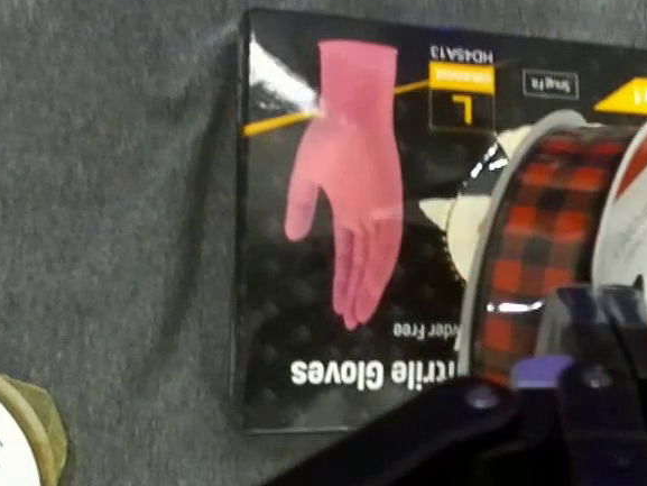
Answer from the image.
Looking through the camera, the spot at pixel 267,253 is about 10.4 inches away.
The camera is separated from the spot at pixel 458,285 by 10.5 inches.
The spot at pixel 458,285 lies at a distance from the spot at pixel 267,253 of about 2.4 inches.
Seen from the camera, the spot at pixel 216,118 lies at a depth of 12.6 inches.
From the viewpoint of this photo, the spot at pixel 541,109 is 10.6 inches away.
